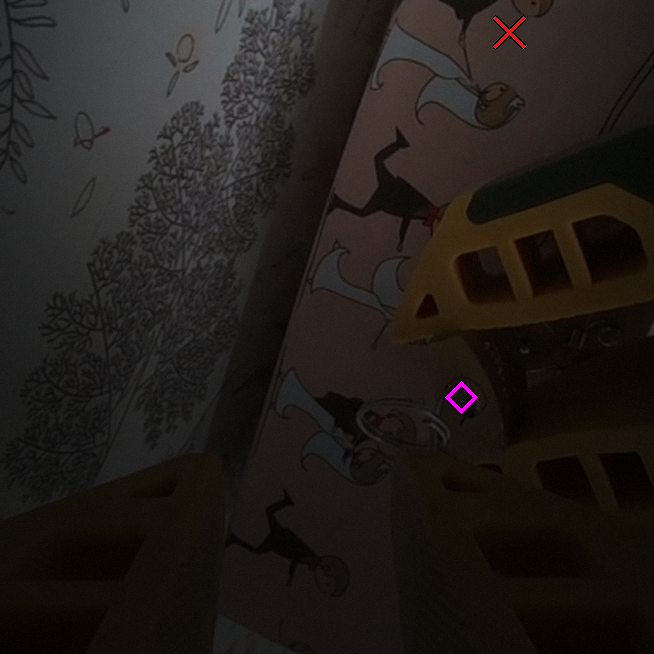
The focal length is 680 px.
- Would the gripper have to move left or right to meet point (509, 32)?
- right
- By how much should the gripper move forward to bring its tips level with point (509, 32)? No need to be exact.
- 0.10 meters
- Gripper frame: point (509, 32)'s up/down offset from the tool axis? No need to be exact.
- up by 0.04 meters
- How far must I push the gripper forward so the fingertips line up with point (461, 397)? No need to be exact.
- 0.04 meters
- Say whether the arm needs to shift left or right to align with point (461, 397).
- right
